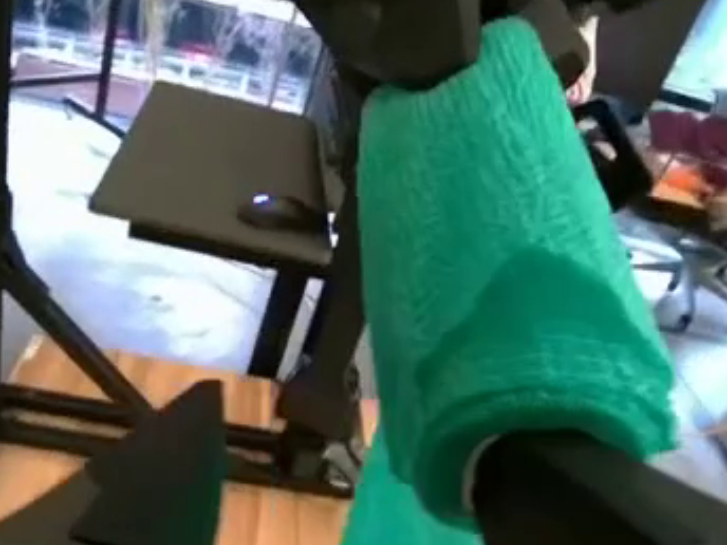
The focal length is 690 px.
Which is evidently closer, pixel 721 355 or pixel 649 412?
pixel 649 412

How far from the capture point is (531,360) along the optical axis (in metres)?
0.088

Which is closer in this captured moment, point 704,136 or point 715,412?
point 704,136

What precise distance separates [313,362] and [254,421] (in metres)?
0.195

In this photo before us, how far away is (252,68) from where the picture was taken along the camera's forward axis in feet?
10.876

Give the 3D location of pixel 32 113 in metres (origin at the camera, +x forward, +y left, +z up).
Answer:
(3.171, 1.622, 0.785)

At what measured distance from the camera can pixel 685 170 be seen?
2289mm

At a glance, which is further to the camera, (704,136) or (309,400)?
(704,136)

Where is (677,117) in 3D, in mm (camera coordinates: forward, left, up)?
(2370, -1016, 508)

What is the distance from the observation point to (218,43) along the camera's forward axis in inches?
127.98

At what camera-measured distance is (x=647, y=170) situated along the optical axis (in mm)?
240

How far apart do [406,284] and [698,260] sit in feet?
12.646

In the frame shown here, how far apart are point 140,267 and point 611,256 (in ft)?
8.099

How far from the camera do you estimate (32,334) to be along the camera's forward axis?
86.5 cm

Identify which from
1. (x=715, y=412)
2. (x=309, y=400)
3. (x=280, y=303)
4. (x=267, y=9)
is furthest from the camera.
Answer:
(x=267, y=9)

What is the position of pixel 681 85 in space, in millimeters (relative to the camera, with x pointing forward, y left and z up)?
(3568, -1548, 920)

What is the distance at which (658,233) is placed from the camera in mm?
3587

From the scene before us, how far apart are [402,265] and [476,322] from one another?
0.019 metres

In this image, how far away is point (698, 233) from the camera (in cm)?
227.5

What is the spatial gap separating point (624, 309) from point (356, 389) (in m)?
0.640

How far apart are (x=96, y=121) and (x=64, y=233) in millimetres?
949

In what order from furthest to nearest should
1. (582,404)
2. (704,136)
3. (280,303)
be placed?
(704,136), (280,303), (582,404)

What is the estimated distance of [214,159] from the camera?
3.751 feet
